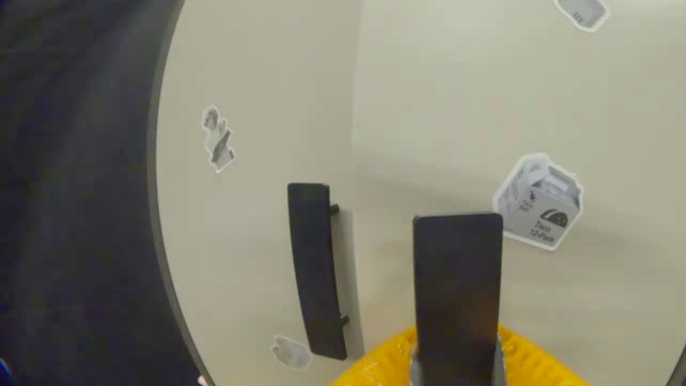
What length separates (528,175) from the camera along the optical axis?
166 millimetres

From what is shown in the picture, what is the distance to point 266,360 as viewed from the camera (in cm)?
31.3

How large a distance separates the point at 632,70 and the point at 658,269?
0.15 m

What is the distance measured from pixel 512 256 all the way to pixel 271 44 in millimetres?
258

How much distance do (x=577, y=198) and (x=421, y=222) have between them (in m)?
0.12

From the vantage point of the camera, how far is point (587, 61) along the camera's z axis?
0.482 feet

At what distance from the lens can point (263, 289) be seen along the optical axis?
292mm

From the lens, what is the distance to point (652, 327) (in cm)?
15.4

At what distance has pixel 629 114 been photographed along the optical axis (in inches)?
5.66

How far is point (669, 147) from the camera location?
0.452 feet

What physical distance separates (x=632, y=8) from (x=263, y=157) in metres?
0.30

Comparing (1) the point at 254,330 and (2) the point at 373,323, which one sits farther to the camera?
(1) the point at 254,330

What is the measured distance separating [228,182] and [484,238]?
0.773ft

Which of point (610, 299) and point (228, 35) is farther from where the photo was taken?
point (228, 35)

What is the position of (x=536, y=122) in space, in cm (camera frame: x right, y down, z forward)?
(10.3, -4.5, 16.1)

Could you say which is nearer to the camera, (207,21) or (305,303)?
(305,303)

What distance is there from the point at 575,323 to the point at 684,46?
0.24 m

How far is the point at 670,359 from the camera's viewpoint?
0.484ft

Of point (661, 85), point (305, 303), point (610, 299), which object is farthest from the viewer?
point (305, 303)

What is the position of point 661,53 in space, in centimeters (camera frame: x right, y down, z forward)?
(19.1, -10.8, 12.9)

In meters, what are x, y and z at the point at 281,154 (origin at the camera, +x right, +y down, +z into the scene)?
(-0.049, -0.033, 0.266)

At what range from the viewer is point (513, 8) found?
0.502 feet

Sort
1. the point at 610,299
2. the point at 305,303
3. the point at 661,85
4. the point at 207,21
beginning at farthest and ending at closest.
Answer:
the point at 207,21
the point at 305,303
the point at 610,299
the point at 661,85
